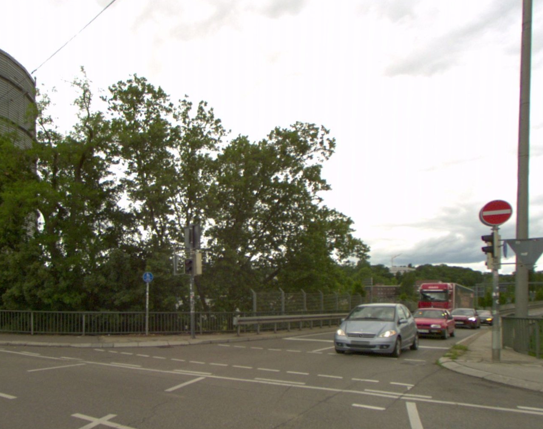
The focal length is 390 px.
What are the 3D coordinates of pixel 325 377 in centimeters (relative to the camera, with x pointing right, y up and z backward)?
(117, -357, -846)

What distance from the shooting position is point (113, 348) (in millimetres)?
12060

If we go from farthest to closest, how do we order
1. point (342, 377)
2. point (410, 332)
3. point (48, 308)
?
point (48, 308) → point (410, 332) → point (342, 377)

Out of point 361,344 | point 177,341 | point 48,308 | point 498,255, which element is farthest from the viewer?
point 48,308

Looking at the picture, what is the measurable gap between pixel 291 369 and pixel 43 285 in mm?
11258

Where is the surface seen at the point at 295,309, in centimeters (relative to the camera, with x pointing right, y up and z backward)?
(149, -623, -2584)

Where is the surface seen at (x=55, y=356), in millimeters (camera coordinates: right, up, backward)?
(-6605, -4207, -10318)

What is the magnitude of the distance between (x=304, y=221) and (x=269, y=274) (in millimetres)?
4400

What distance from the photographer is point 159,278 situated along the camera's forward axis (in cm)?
1614

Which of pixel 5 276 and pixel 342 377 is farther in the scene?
pixel 5 276

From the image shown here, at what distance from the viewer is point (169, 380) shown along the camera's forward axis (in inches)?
296

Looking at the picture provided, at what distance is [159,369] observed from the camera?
28.9ft

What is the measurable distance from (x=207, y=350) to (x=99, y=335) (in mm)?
4835

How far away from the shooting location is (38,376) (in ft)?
23.5

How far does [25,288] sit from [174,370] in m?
9.01

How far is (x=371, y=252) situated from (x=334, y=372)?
76.7 feet

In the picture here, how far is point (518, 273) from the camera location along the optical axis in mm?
13477

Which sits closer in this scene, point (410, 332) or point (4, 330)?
point (410, 332)

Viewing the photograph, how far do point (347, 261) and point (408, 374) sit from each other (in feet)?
73.6

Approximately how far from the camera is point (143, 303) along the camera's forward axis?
642 inches

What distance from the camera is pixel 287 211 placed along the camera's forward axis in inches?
1169

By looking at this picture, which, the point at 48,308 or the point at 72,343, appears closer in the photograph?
the point at 72,343

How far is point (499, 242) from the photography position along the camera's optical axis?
1036 centimetres
